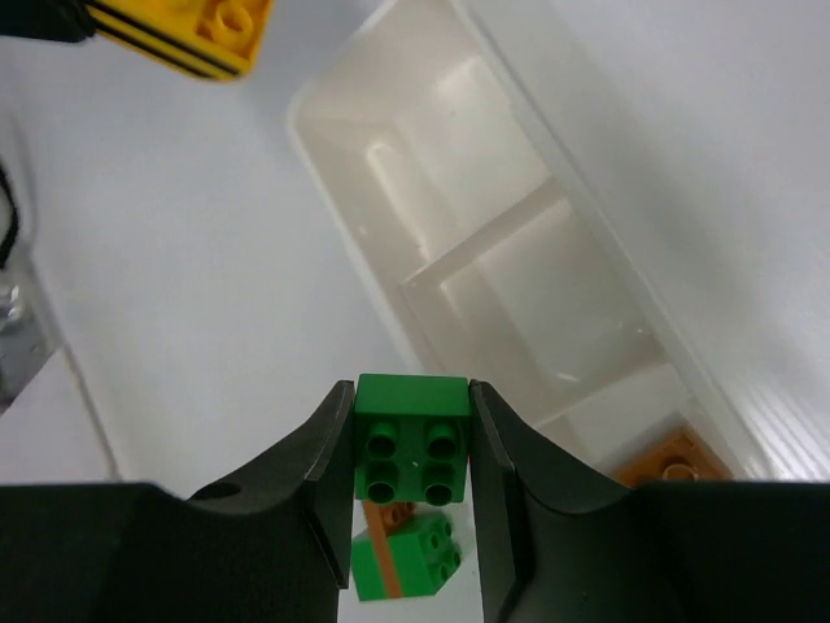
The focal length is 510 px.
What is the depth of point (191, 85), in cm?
36.0
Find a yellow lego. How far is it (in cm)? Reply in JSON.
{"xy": [209, 39], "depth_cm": 13.5}
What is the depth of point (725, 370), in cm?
21.8
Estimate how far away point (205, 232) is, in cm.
35.7
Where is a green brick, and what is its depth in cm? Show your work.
Location: (410, 418)
Edge pixels: (409, 502), (413, 377)
Span in the image = √((413 − 409)² + (502 − 377)²) = 125 px
True span ≈ 3.0 cm
Depth = focal length × true span ÷ span in the image = 510 × 3.0 ÷ 125 = 12.2 cm
